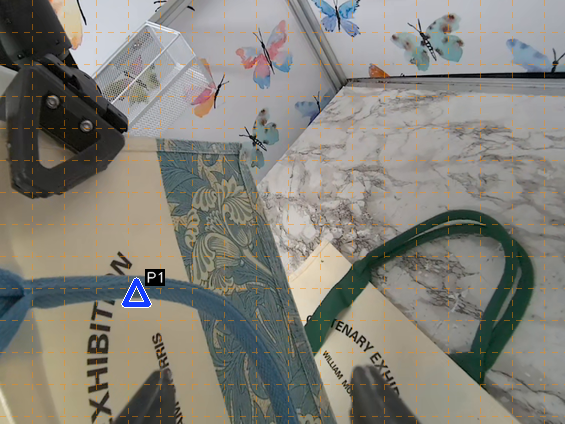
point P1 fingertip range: 0.090 meters
